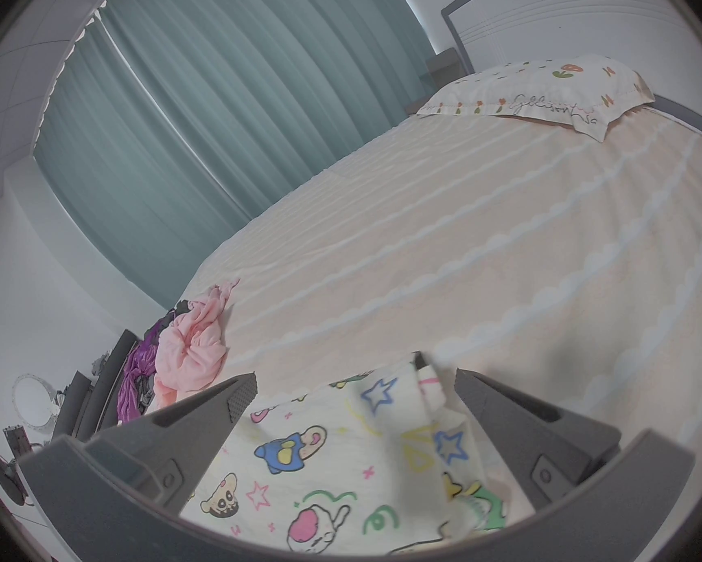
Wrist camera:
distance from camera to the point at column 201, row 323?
36cm
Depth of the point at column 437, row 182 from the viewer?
31cm
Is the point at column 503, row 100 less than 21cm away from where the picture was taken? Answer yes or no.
No
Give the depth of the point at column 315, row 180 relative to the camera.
90cm
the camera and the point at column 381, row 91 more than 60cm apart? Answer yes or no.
Yes
